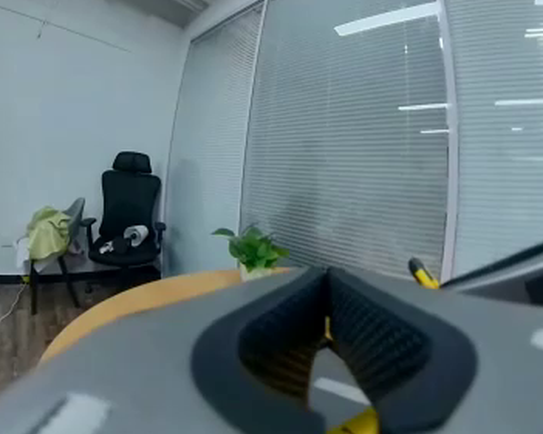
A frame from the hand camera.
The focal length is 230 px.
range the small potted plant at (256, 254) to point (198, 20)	237 centimetres
